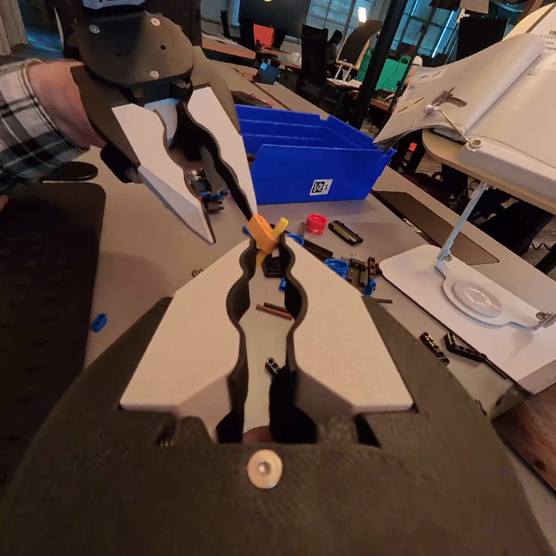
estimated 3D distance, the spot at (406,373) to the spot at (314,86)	296 cm
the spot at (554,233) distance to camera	233 cm
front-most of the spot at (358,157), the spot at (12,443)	the spot at (12,443)
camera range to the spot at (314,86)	248 cm
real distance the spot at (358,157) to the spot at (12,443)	53 cm
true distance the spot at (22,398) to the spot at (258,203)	38 cm
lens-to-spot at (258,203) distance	47 cm
